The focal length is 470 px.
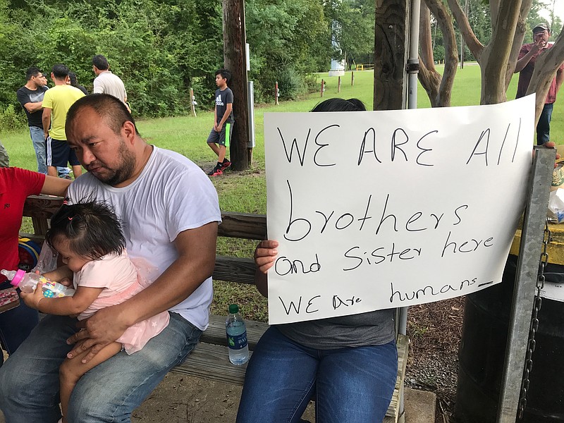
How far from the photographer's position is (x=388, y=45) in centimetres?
197

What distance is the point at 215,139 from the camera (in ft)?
26.9

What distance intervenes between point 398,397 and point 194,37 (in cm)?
2371

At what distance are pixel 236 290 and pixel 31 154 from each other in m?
9.03

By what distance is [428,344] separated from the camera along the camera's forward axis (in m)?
3.04

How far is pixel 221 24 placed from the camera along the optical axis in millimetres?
23203

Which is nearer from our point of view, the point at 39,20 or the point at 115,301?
the point at 115,301

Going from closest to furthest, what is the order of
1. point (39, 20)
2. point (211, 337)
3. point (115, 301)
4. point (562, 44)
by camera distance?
point (115, 301)
point (211, 337)
point (562, 44)
point (39, 20)

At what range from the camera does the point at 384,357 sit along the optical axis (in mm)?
1727

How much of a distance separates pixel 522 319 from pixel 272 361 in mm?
892

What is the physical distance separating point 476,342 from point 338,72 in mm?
37580

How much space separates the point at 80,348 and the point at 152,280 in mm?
364

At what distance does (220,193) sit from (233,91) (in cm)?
216

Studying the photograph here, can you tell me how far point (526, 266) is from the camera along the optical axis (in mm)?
1562

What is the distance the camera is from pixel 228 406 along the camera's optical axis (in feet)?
8.48

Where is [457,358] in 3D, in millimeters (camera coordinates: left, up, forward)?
(-1085, -911, 2916)

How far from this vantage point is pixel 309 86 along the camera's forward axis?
29.6m

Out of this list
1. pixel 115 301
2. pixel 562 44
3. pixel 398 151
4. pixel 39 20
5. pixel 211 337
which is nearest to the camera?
pixel 398 151

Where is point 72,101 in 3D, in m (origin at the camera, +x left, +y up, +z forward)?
(3.21, 1.68, 7.21)

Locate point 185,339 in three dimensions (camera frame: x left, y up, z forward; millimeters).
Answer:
(405, -539, 1983)

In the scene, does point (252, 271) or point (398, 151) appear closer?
point (398, 151)

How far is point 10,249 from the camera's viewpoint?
2.31m

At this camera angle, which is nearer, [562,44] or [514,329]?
[514,329]
